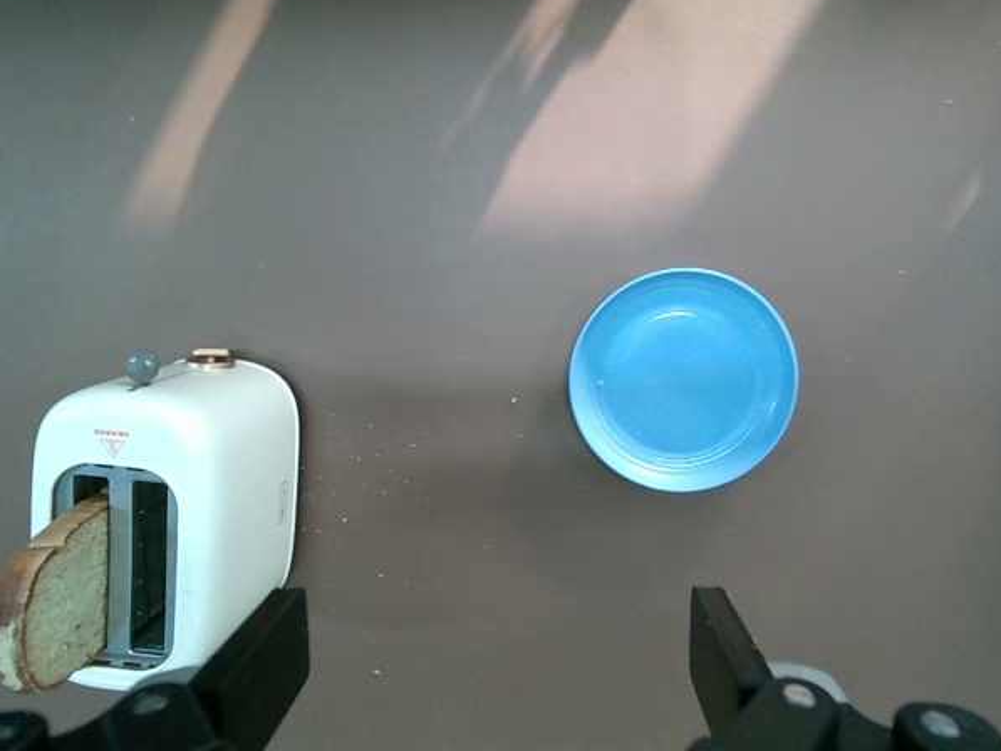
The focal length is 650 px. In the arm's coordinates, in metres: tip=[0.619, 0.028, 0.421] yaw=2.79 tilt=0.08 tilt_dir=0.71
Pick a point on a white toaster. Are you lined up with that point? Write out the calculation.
White toaster: pixel (191, 450)
Where the gripper would land: (549, 350)
Error right in the picture ~ -0.241 m
Error up in the picture ~ -0.042 m
Picture right, in the arm's axes = (cos(yaw), sin(yaw)) = (cos(2.79), sin(2.79)) = (-0.939, 0.344)
Picture up, in the arm's axes = (-sin(yaw), cos(yaw)) = (-0.344, -0.939)
Move = error right * picture right + error up * picture up = -0.241 * (-0.939, 0.344) + (-0.042) * (-0.344, -0.939) = (0.241, -0.043) m
New position = tip + move = (0.619, 0.028) + (0.241, -0.043) = (0.860, -0.015) m
Length of the move = sqrt(0.241**2 + (-0.043)**2) = 0.245 m
Lined up (within 0.02 m)? 0.245 >= 0.02, so no
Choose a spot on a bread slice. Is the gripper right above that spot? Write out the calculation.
Bread slice: pixel (54, 584)
Where the gripper would land: (549, 350)
Error right in the picture ~ -0.309 m
Error up in the picture ~ -0.113 m
Picture right, in the arm's axes = (cos(yaw), sin(yaw)) = (cos(2.79), sin(2.79)) = (-0.939, 0.344)
Picture up, in the arm's axes = (-sin(yaw), cos(yaw)) = (-0.344, -0.939)
Move = error right * picture right + error up * picture up = -0.309 * (-0.939, 0.344) + (-0.113) * (-0.344, -0.939) = (0.329, 0.000) m
New position = tip + move = (0.619, 0.028) + (0.329, 0.000) = (0.948, 0.028) m
Length of the move = sqrt(0.329**2 + 0.000**2) = 0.329 m
Lined up (within 0.02 m)? 0.329 >= 0.02, so no
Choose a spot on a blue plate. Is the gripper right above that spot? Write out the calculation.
Blue plate: pixel (683, 364)
Where the gripper would land: (549, 350)
Error right in the picture ~ 0.120 m
Error up in the picture ~ -0.014 m
Picture right, in the arm's axes = (cos(yaw), sin(yaw)) = (cos(2.79), sin(2.79)) = (-0.939, 0.344)
Picture up, in the arm's axes = (-sin(yaw), cos(yaw)) = (-0.344, -0.939)
Move = error right * picture right + error up * picture up = 0.120 * (-0.939, 0.344) + (-0.014) * (-0.344, -0.939) = (-0.108, 0.054) m
New position = tip + move = (0.619, 0.028) + (-0.108, 0.054) = (0.511, 0.082) m
Length of the move = sqrt((-0.108)**2 + 0.054**2) = 0.121 m
Lined up (within 0.02 m)? 0.121 >= 0.02, so no
